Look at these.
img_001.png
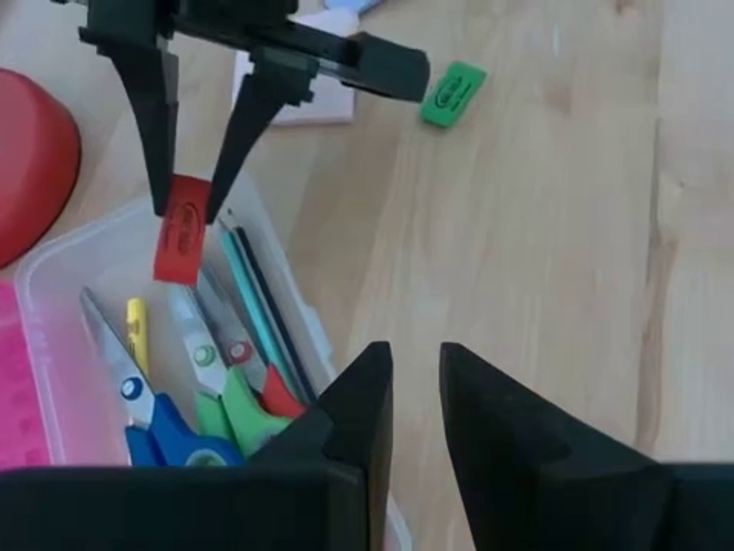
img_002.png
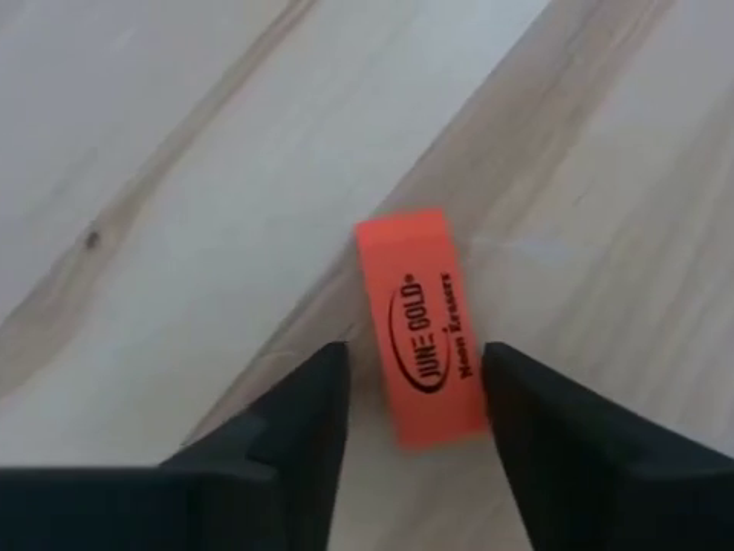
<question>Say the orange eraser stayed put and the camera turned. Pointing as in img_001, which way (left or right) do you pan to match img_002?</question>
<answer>Left.</answer>
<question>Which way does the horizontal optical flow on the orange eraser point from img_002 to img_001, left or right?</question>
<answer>Left.</answer>
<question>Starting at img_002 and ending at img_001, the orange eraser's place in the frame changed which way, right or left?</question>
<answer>Left.</answer>
